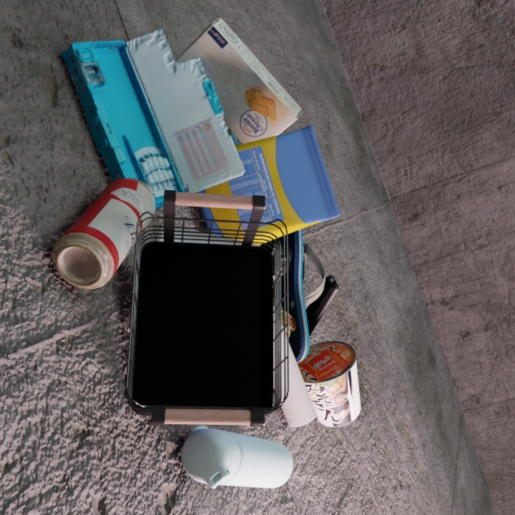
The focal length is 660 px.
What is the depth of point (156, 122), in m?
0.997
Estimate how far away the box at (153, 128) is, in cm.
87.8
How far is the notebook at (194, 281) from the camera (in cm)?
85.3
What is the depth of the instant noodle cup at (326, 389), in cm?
122.5
